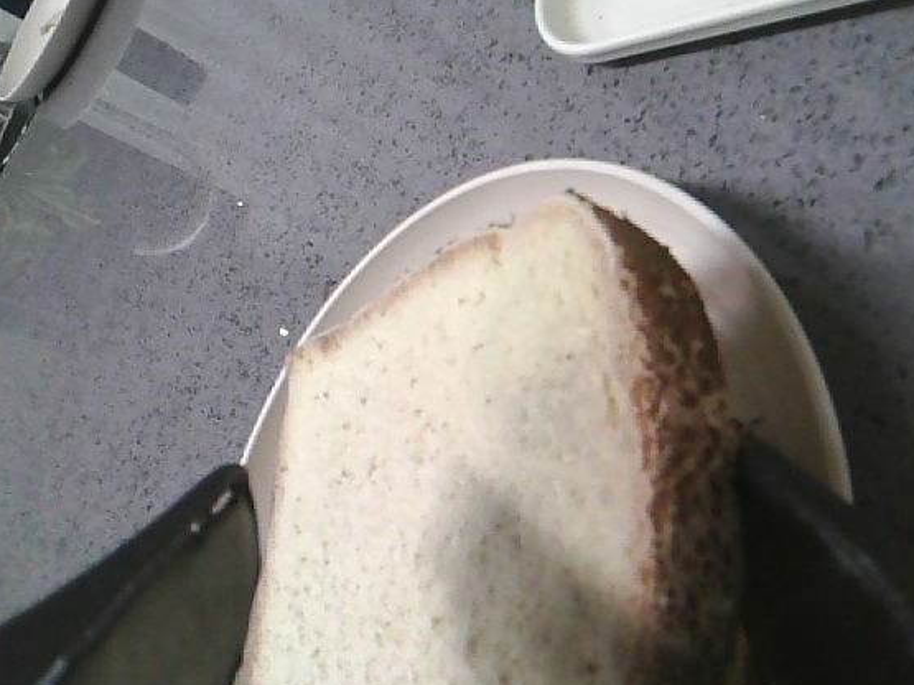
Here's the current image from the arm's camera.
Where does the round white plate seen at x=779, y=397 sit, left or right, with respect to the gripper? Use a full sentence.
With the gripper as reference, the round white plate seen at x=779, y=397 sits to the right.
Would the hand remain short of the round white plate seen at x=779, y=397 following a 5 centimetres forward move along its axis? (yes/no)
No
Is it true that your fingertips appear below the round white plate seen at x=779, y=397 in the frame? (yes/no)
Yes.
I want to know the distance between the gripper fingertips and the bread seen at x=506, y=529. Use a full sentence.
The distance separating the bread seen at x=506, y=529 from the fingertips is 4 millimetres.
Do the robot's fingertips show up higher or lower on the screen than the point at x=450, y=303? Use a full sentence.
The robot's fingertips are lower in the picture.
